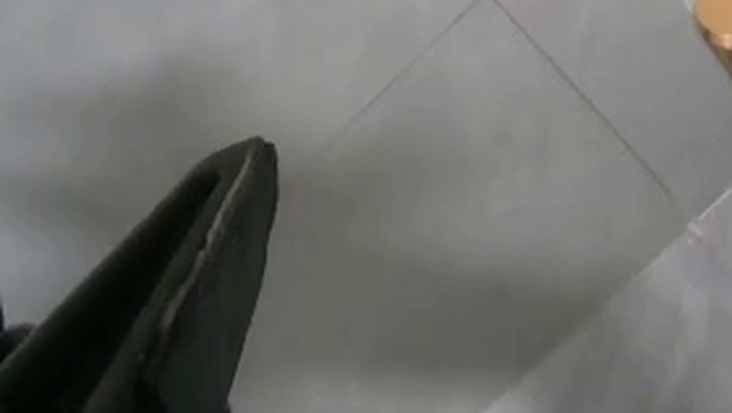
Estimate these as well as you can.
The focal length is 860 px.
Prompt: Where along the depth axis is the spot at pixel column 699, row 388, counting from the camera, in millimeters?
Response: 805 mm

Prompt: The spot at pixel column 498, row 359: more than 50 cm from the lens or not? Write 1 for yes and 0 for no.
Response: 1

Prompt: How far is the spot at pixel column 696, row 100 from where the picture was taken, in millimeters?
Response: 738 mm

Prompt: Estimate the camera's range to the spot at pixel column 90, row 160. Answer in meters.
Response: 0.678 m

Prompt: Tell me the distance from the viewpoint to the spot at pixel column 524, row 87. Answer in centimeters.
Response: 69.8 cm

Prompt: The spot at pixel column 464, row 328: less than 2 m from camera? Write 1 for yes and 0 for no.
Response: 1

